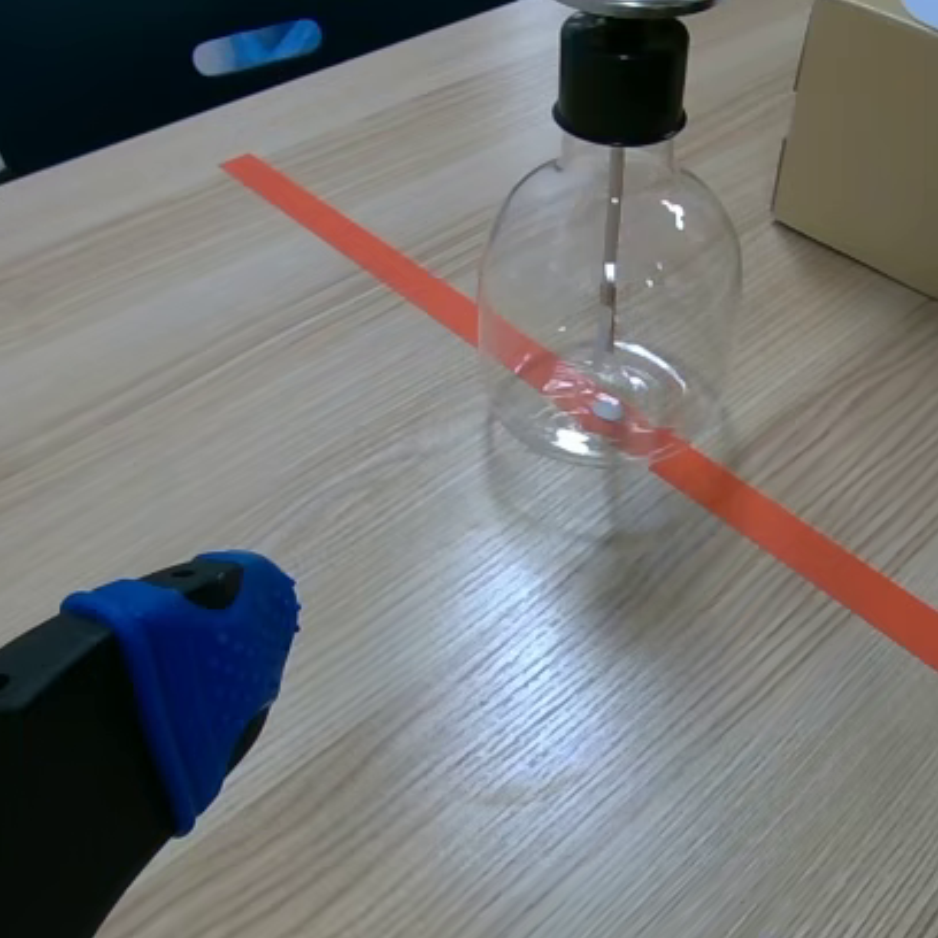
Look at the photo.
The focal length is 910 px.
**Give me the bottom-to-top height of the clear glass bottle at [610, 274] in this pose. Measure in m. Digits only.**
0.139

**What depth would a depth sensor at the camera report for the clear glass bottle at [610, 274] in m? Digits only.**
0.276

